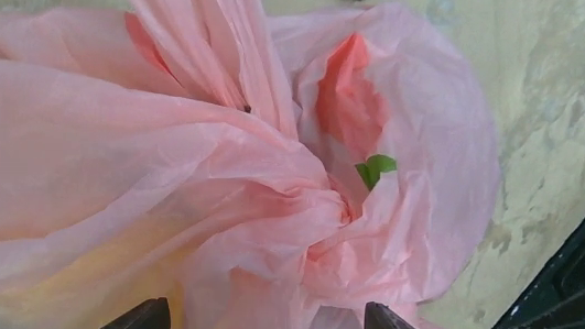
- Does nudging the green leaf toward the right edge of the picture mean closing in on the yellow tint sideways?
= no
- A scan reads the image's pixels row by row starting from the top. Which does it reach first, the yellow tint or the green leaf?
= the green leaf
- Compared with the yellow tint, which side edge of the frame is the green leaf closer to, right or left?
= right
